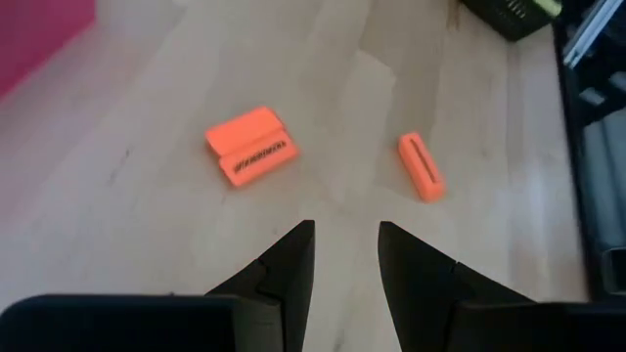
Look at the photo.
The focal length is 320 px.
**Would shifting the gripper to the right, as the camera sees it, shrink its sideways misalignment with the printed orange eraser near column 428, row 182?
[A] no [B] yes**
B

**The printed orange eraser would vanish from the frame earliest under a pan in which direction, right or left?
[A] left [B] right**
A

